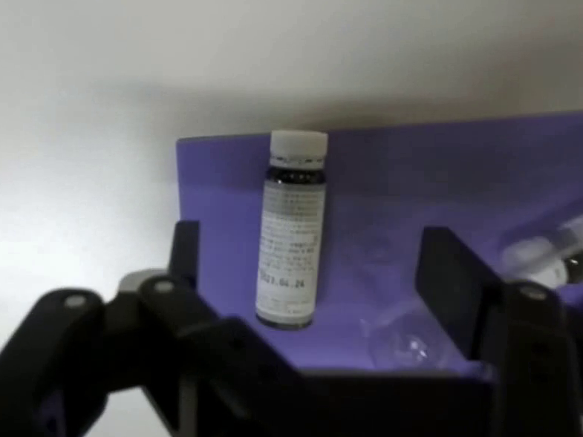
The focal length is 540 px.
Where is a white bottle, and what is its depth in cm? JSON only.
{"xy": [294, 187], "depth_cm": 21.0}
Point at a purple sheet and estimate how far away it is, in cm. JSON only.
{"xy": [492, 178], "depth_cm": 23.0}
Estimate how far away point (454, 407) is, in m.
0.09
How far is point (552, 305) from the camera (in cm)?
11.7
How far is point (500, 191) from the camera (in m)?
0.23
